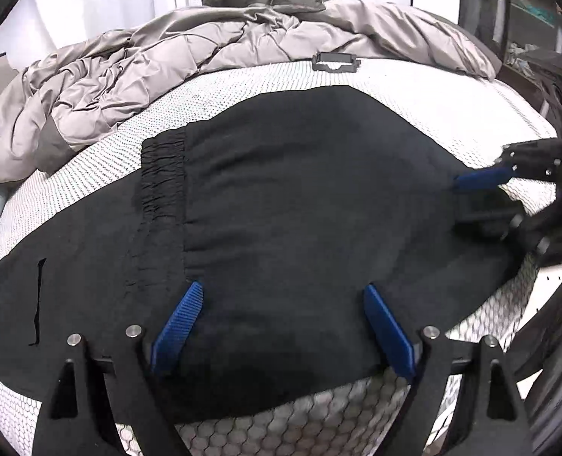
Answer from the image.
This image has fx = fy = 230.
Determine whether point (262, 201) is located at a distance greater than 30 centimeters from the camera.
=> No.
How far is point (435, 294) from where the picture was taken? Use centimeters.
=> 13 centimeters.
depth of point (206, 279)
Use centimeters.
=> 15 centimeters.
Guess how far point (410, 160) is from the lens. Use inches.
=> 7 inches.
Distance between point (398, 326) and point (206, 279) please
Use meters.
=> 0.12 meters.
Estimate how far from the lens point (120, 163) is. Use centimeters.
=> 29 centimeters.
